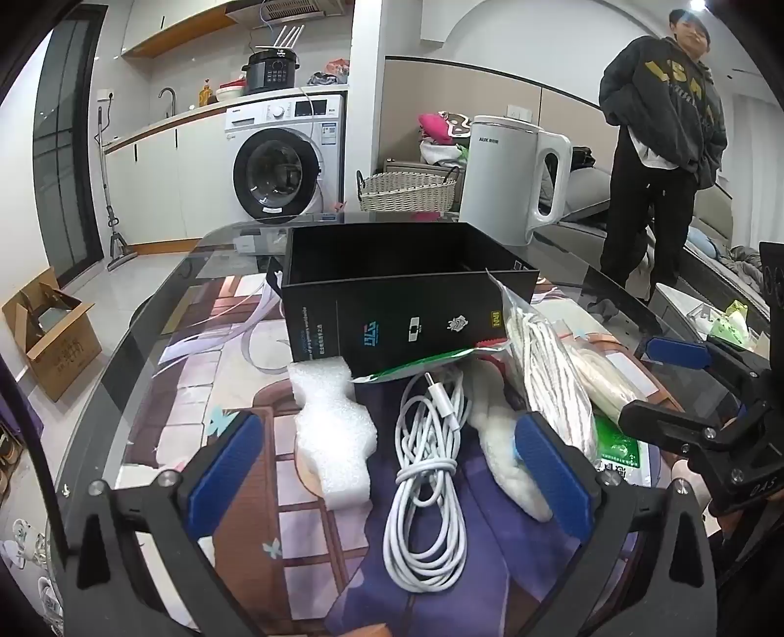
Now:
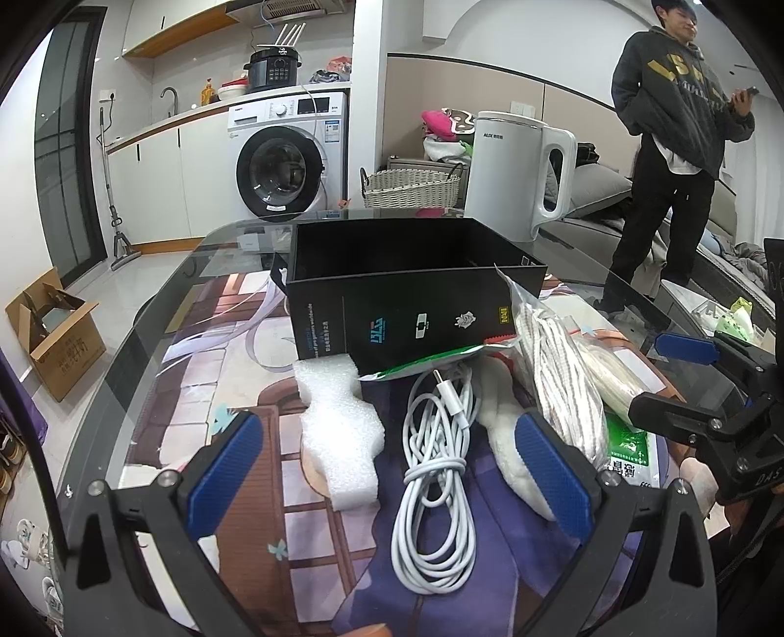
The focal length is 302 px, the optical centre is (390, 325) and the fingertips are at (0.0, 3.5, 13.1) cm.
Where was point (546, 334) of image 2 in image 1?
[536, 338]
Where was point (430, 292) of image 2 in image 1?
[423, 296]
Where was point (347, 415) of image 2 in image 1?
[341, 416]
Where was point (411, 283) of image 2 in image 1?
[404, 287]
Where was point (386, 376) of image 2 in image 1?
[378, 378]
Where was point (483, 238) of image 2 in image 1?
[477, 243]
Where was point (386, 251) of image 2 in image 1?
[380, 255]
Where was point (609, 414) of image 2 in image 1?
[599, 416]
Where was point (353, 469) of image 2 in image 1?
[345, 469]
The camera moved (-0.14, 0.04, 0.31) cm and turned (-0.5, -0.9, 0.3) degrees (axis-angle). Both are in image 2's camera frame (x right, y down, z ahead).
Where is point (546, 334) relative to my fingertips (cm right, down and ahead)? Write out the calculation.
Match in image 1: (536, 338)
Lens distortion: small
Without the rotation = (536, 338) rotated by (0.5, 0.9, -0.3) degrees = (542, 335)
Shift in x = 542 - 546 = -4 px, too small to triangulate
Depth by eye ≈ 13.7 cm
Right of the camera ≈ 7.8 cm
Down from the camera ≈ 0.4 cm
From the fingertips = (right, down, depth) - fingertips = (7.8, 0.4, 13.7) - (0.0, 3.5, 13.1) = (7.8, -3.1, 0.6) cm
Is that point where the fingertips would close? no
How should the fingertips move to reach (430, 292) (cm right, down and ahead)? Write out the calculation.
Match in image 1: (423, 296)
Lens distortion: small
Without the rotation = (423, 296) rotated by (0.5, 0.9, -0.3) degrees = (428, 293)
Shift in x = 428 - 430 = -2 px, too small to triangulate
Depth by eye ≈ 18.3 cm
Right of the camera = (x - centre x) * depth / focal length = (430 - 390) * 18.3 / 302 = 2.4 cm
Down from the camera = (y - centre y) * depth / focal length = (292 - 325) * 18.3 / 302 = -2.0 cm
From the fingertips = (right, down, depth) - fingertips = (2.4, -2.0, 18.3) - (0.0, 3.5, 13.1) = (2.4, -5.5, 5.2) cm
Is that point where the fingertips would close? no
